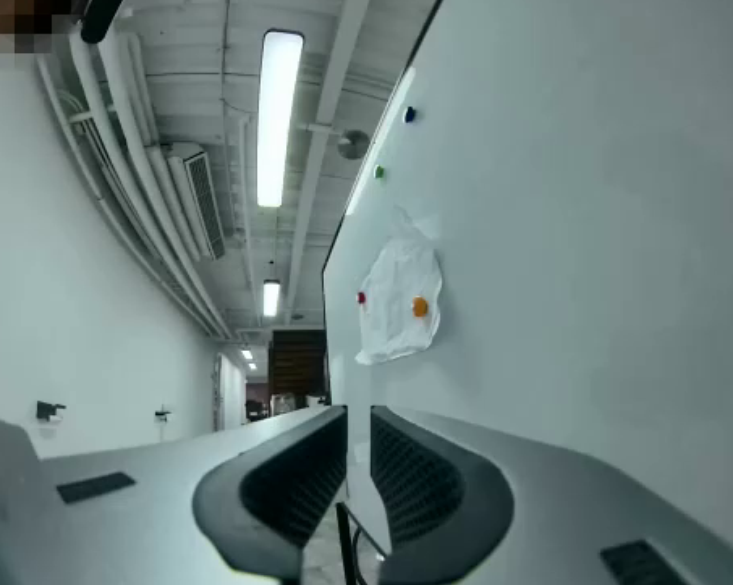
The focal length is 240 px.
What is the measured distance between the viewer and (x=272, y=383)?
15.231ft

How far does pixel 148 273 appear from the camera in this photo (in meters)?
2.394

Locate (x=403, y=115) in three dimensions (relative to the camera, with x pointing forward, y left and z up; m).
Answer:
(0.367, -0.068, 0.312)

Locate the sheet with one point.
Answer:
[400,301]

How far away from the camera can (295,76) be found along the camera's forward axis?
984 millimetres

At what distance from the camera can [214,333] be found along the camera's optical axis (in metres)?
4.171

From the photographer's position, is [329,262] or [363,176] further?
[329,262]

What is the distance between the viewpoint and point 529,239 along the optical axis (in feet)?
0.614

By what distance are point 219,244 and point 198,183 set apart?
85.0 centimetres

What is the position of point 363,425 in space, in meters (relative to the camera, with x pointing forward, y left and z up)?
(0.548, 0.007, -0.319)

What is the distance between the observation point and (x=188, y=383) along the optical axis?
336.6cm

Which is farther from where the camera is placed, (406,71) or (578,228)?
(406,71)

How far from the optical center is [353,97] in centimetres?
142.1

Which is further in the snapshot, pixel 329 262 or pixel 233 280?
pixel 233 280

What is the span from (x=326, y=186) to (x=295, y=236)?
668mm

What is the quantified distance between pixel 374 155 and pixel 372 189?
87 mm

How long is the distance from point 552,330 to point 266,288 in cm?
310.1

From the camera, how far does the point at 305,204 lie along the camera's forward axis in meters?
2.066
